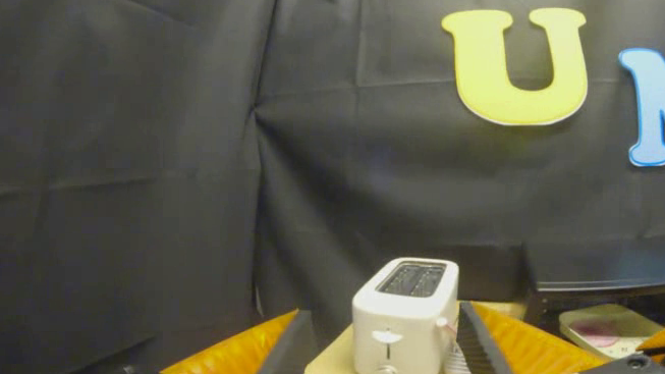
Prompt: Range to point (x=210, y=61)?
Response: 74.5 centimetres

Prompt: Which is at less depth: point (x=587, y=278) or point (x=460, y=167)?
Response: point (x=587, y=278)

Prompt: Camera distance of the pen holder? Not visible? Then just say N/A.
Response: N/A

